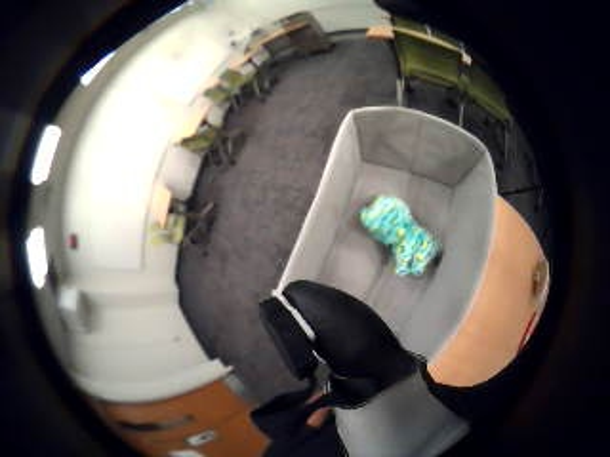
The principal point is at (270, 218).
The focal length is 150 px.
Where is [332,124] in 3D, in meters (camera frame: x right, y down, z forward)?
(0.615, -0.944, 1.253)

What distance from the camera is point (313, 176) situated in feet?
4.152

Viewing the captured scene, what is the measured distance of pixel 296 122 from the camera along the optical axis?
150.7 centimetres

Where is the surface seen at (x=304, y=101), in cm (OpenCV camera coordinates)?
(41.4, -147.6, 152.3)

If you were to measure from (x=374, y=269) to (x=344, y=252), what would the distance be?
0.241 ft

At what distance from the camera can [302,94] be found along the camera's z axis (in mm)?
1574

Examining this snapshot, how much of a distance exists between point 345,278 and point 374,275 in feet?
0.195

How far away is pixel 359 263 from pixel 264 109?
239.5 centimetres

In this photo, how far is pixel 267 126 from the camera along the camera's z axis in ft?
5.726

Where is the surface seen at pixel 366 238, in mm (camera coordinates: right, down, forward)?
(199, 42, 272)

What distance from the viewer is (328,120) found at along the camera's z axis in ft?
4.217

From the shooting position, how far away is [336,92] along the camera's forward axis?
4.259 ft

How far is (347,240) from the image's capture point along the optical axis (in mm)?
294

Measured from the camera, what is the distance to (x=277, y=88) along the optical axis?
188.1 centimetres

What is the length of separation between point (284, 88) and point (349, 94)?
1073 mm

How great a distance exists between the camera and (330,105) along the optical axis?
1.306 m
